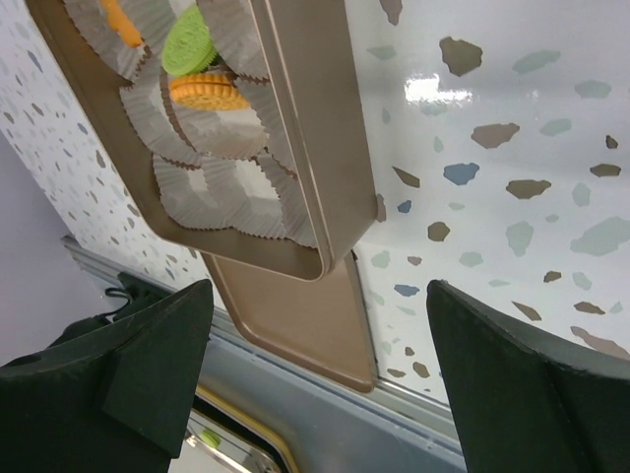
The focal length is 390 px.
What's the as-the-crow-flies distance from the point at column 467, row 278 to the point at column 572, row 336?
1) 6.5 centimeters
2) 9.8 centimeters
1

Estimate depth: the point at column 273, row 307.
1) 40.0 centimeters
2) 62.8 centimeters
1

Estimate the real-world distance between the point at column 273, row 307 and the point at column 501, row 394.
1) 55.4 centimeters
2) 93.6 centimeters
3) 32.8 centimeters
3

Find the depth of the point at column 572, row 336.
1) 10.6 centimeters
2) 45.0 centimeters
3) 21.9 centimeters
3

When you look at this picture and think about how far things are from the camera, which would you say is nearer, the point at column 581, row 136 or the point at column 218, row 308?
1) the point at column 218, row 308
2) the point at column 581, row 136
2

